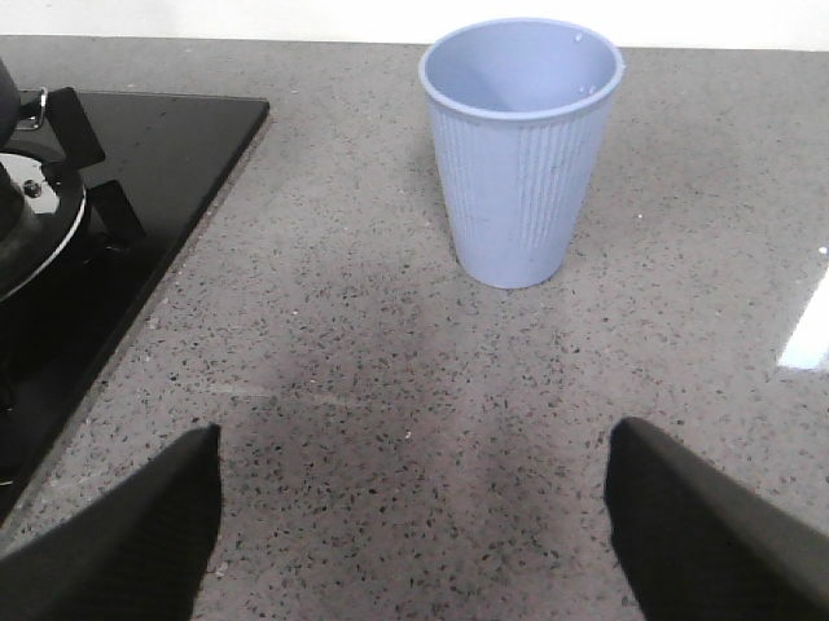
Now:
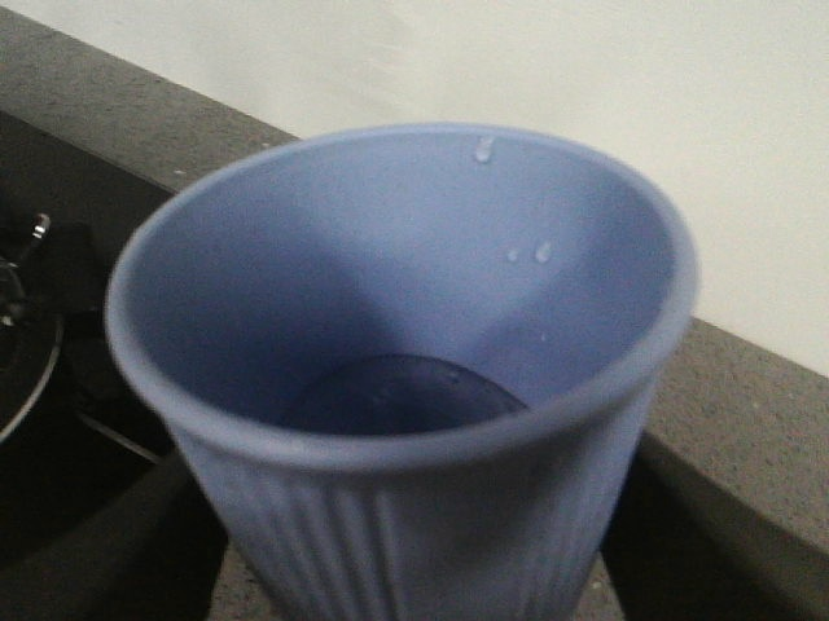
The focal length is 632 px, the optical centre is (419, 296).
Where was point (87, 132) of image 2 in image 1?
[72, 78]
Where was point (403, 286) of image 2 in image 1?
out of view
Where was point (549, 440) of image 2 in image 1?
on the gripper
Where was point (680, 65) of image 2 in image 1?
out of view
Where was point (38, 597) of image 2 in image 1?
on the gripper
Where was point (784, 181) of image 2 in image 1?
out of view
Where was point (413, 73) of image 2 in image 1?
out of view
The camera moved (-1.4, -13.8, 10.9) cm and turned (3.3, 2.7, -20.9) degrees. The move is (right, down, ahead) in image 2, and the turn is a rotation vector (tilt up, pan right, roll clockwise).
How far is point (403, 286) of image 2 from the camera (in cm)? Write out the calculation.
Match in image 1: out of view, so can't triangulate
Estimated depth ≈ 15.0 cm
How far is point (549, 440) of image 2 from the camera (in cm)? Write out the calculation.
Match in image 1: it moves with the camera, so can't triangulate
Estimated depth ≈ 6.6 cm
